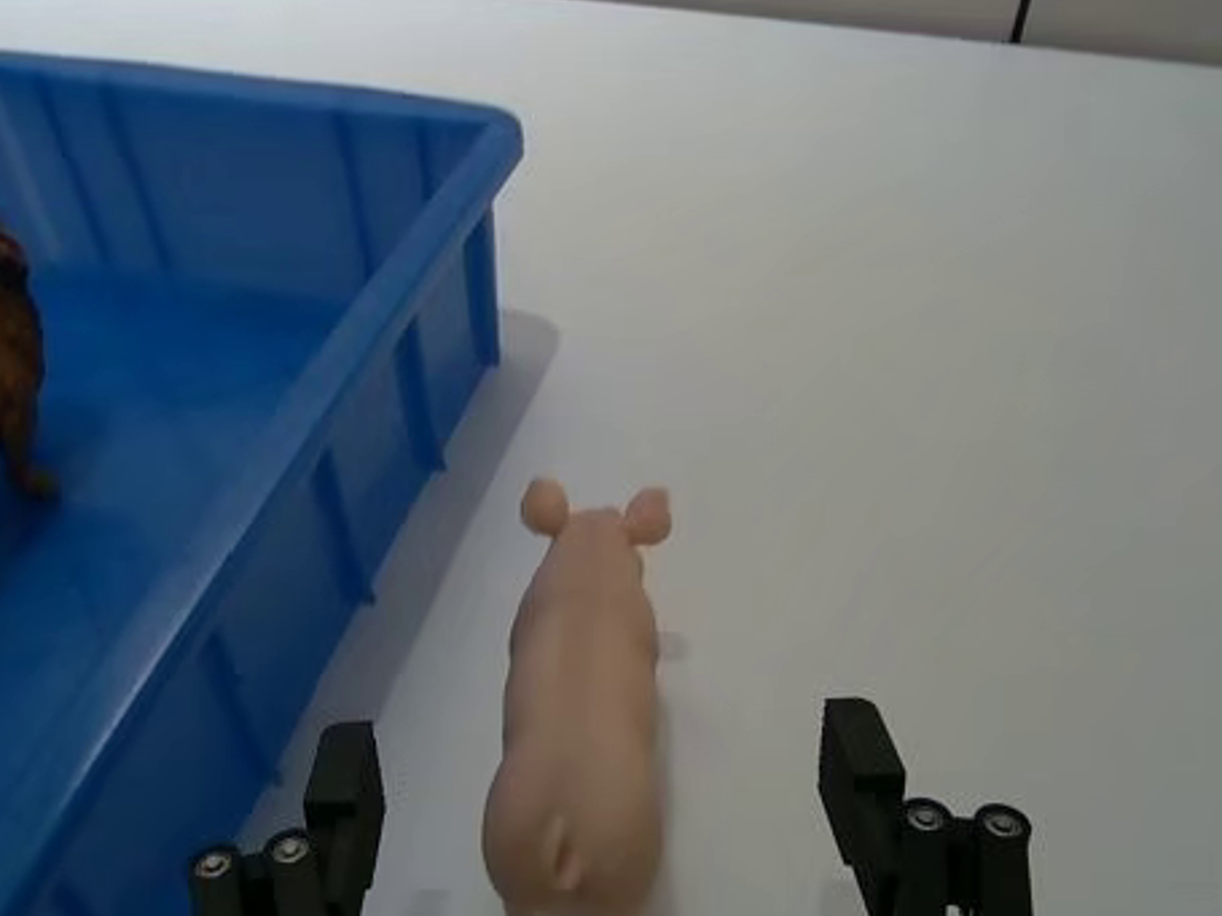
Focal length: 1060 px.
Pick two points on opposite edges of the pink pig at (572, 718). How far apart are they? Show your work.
Physical span: about 2.6 cm
Edges: (506, 717), (656, 721)
Span in pixels = sqrt((656 - 506)^2 + (721 - 717)^2) = 150 px
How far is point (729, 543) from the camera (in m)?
0.27
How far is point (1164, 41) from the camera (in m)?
0.46
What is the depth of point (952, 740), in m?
0.23
